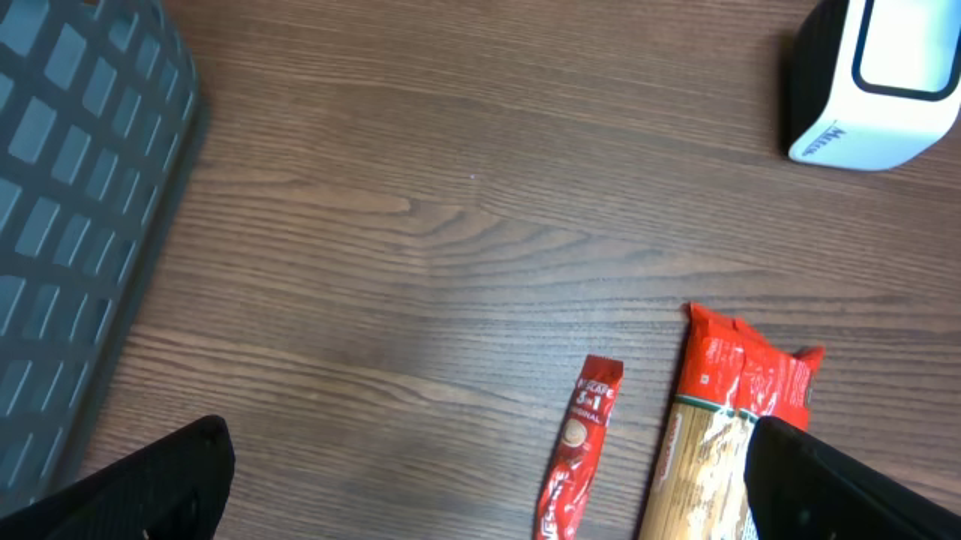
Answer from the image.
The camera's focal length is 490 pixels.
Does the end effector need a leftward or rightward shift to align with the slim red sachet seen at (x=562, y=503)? right
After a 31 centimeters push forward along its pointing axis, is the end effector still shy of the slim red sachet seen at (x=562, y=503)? no
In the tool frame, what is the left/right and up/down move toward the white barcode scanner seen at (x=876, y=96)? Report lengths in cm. right by 26.1 centimeters, up by 3.6 centimeters
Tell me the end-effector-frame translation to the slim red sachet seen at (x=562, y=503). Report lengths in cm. right by 5.0 centimeters, down by 19.2 centimeters, forward by 13.9 centimeters
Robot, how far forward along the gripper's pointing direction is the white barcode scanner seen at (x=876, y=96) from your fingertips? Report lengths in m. 0.270 meters
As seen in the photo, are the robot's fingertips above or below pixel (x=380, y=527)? above
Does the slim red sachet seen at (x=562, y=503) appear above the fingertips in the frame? no
